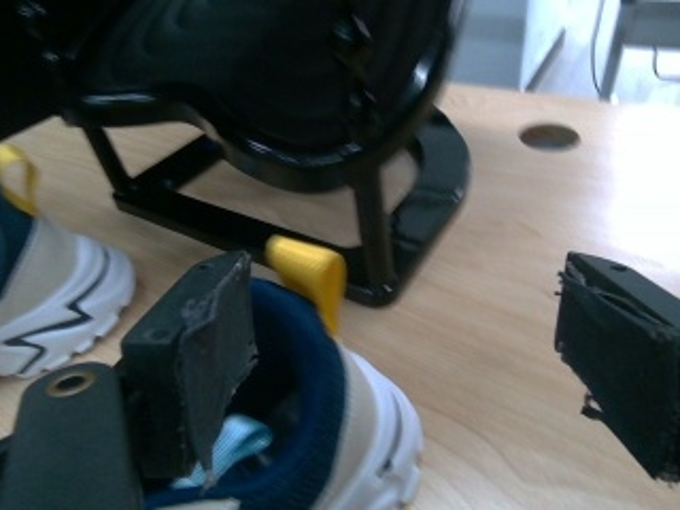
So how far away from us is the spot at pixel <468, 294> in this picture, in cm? 27.3 cm.
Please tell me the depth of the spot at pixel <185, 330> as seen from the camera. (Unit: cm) 7.0 cm.
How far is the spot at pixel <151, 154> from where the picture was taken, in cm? 46.7 cm.
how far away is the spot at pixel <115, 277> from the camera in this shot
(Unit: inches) 11.4 in.
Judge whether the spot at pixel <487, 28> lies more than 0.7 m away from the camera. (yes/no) Yes.
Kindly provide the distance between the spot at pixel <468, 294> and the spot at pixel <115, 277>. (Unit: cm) 21.5 cm.
